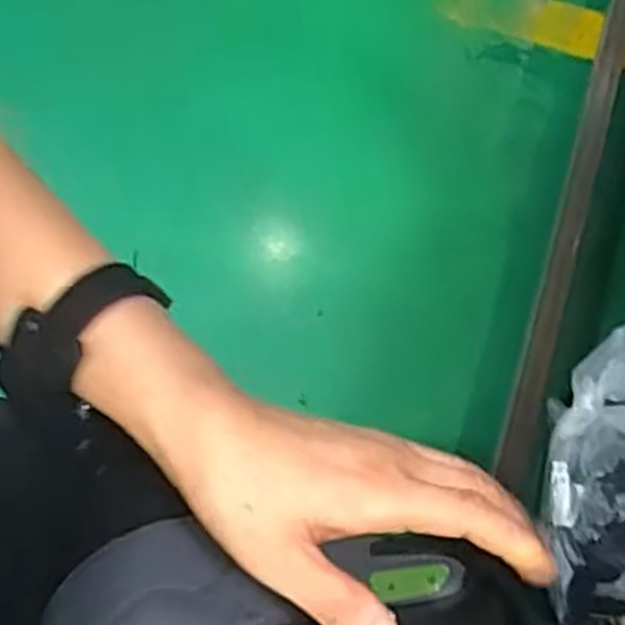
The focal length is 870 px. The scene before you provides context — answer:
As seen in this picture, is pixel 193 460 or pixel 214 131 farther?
pixel 214 131

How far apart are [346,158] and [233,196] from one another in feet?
0.614

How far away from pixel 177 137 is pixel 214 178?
10.6 centimetres

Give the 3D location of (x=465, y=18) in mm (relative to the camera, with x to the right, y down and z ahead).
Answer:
(202, -388, 1164)

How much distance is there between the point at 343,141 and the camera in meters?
1.323

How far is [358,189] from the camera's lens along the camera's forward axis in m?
1.295

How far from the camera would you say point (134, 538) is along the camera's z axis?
43.1 centimetres

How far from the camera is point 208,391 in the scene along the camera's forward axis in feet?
1.169

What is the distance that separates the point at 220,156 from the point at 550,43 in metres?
0.552

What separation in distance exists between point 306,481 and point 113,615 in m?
0.146

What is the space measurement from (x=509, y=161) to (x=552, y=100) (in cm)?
9.2

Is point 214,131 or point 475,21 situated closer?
point 475,21

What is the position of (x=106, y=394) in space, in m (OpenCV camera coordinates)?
(-0.084, 0.033, 0.354)

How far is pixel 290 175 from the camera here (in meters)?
1.414

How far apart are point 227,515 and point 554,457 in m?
0.587

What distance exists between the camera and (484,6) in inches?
45.97

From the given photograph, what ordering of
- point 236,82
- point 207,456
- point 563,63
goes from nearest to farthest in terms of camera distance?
1. point 207,456
2. point 563,63
3. point 236,82

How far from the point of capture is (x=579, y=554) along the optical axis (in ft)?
2.492

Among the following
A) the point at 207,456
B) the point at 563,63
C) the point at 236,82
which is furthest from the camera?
the point at 236,82

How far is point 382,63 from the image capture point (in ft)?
4.199

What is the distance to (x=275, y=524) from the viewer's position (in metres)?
0.322

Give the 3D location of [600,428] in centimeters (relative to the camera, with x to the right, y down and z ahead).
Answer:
(27.9, 11.2, 84.3)

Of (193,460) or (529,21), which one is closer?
(193,460)
